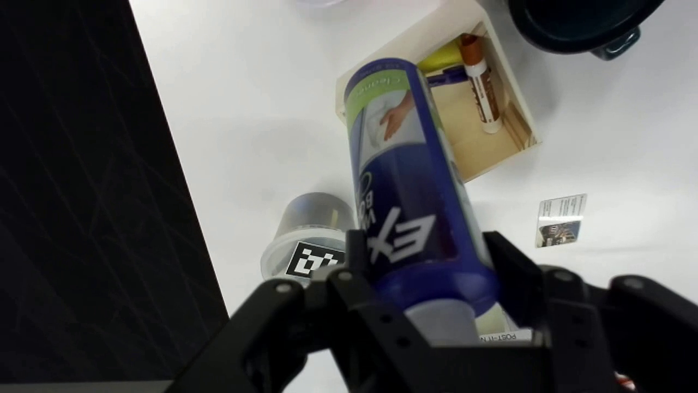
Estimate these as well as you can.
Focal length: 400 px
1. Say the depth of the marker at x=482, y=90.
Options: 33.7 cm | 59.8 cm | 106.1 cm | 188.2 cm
33.7 cm
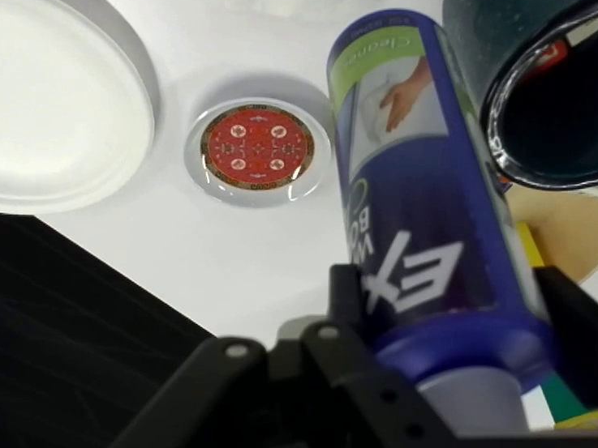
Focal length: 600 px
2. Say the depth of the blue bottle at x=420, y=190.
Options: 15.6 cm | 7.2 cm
15.6 cm
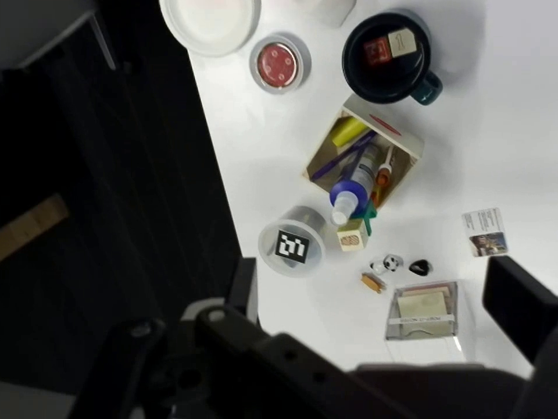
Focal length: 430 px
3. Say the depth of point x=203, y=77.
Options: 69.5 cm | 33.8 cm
69.5 cm
